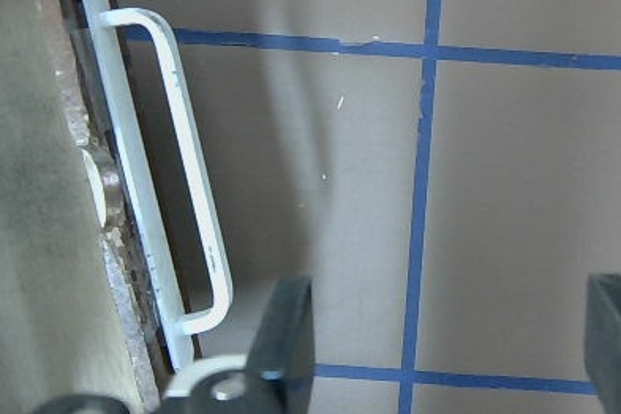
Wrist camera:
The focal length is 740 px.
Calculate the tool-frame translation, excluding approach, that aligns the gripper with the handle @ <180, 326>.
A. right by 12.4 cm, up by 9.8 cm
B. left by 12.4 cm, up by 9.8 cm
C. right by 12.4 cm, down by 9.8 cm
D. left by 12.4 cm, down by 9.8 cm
D

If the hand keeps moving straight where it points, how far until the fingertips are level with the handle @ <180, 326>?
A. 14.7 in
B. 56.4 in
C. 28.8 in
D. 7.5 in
D

